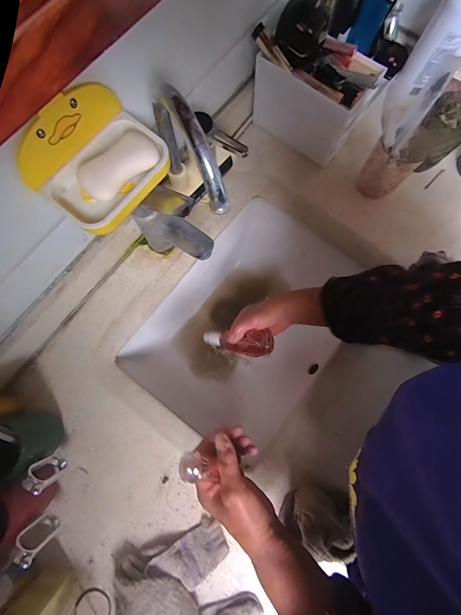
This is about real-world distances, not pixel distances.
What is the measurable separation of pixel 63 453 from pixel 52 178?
0.39 metres

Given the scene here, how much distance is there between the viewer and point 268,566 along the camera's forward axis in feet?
0.91

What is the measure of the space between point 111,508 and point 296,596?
278 millimetres

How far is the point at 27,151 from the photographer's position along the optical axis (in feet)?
0.87

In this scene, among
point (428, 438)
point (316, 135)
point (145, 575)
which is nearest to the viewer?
point (428, 438)

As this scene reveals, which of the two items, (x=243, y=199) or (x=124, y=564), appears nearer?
(x=124, y=564)

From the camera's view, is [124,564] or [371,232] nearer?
[124,564]

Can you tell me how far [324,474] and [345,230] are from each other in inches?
16.09

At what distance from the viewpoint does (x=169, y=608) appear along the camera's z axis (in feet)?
1.17

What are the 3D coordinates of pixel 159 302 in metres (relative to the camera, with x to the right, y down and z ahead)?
(-0.125, -0.009, 0.481)

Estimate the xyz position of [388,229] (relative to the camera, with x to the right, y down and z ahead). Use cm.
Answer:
(28.6, -14.1, 49.8)

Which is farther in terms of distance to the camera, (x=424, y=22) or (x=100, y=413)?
(x=424, y=22)

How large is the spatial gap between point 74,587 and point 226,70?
31.85 inches

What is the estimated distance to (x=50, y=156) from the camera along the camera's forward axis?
28.4 centimetres

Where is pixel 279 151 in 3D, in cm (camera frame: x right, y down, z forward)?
(9.2, -29.4, 52.0)

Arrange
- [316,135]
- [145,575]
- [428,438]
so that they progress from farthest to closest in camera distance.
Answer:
[316,135] → [145,575] → [428,438]

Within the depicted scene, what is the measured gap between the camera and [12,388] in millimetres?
435

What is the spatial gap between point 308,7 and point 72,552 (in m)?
0.85

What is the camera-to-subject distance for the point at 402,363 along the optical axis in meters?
0.43

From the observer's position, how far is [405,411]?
0.816ft

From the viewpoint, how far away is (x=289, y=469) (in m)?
0.42

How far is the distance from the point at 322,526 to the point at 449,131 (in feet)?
1.99

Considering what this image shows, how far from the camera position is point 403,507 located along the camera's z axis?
8.10 inches
